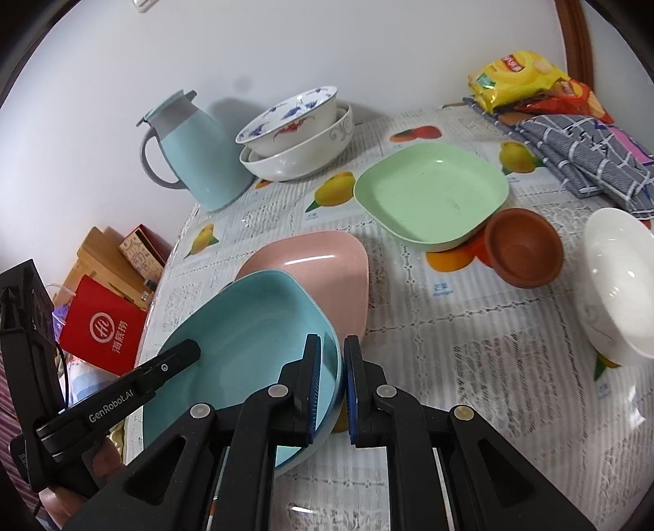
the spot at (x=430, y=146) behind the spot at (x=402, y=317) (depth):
6 cm
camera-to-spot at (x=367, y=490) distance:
13 cm
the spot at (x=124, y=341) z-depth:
52 cm
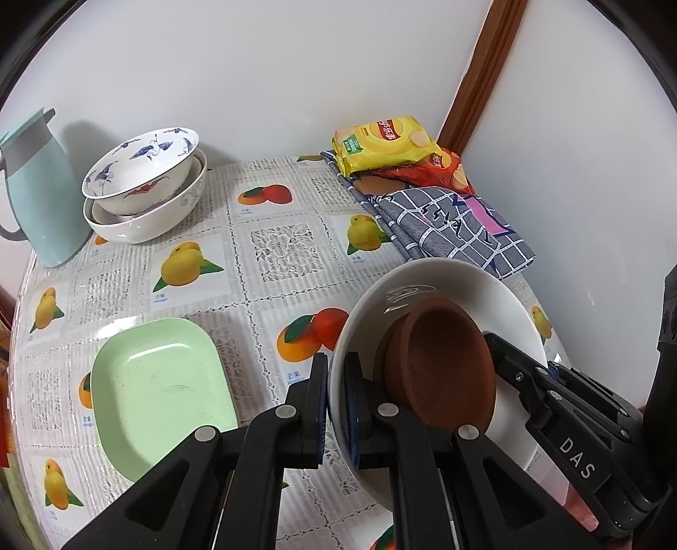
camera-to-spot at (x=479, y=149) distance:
51 cm
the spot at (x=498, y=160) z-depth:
47 cm
